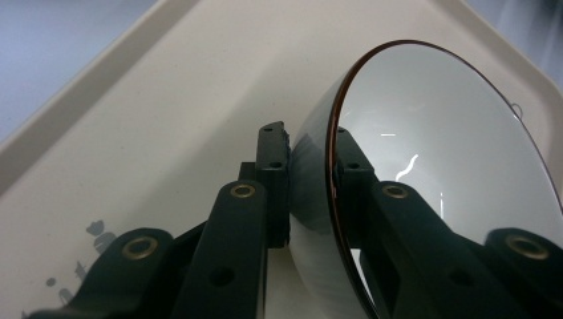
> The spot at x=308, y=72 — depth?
16.7 cm
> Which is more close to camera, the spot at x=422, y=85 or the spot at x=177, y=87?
The spot at x=422, y=85
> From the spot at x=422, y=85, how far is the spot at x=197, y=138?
10.1 cm
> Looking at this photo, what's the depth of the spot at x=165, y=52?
14.1 cm
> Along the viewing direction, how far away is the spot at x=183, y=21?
14.8 cm
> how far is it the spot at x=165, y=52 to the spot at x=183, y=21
2.0 cm
